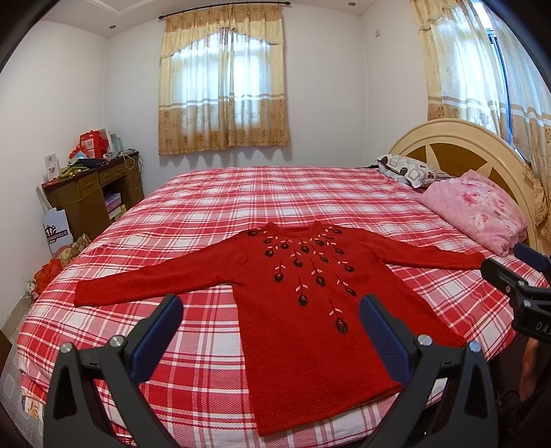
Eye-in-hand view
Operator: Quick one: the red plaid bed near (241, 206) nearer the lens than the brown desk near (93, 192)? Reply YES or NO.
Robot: YES
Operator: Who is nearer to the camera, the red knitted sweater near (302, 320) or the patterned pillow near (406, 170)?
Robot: the red knitted sweater
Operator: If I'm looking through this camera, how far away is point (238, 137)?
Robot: 207.8 cm
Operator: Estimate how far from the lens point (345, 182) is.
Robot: 111.6 cm
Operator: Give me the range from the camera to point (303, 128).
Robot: 210.9 cm
